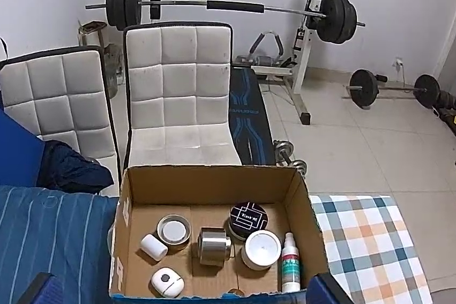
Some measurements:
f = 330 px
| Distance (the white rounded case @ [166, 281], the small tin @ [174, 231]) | 98mm |
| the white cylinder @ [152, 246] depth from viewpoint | 565mm |
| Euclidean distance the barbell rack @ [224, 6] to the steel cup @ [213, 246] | 1535mm |
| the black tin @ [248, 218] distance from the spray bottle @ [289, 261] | 112mm |
